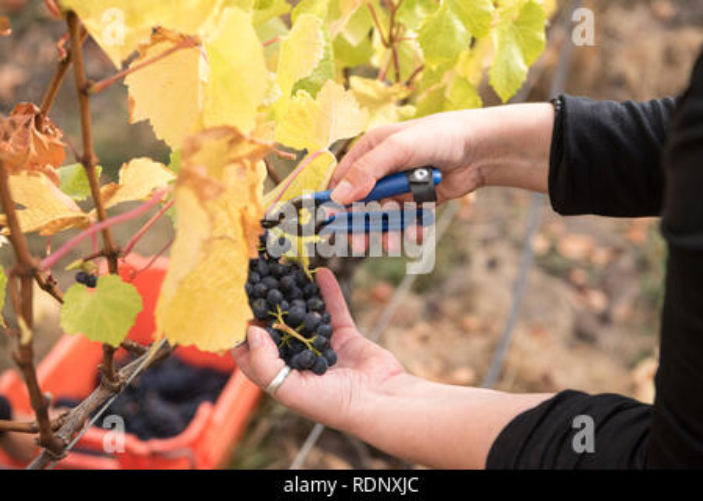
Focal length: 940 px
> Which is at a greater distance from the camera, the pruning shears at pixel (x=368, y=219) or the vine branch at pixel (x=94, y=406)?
the pruning shears
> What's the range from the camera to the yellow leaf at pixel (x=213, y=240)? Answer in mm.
about 733 mm
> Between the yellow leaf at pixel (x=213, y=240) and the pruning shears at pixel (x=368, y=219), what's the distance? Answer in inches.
about 10.0 in
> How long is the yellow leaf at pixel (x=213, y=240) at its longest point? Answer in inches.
about 6.9 in
